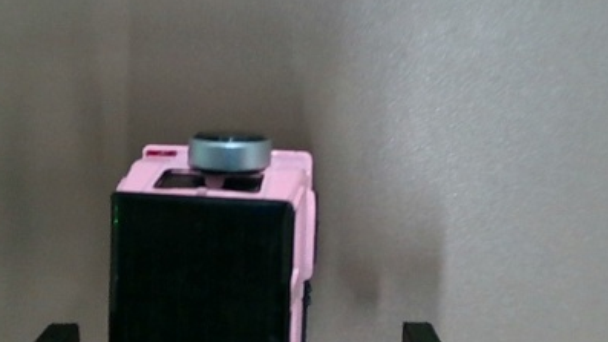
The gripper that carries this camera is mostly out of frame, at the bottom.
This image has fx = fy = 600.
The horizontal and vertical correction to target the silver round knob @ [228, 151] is 0.001 m to the left and 0.056 m up.
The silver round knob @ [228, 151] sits 0.138 m from the camera.
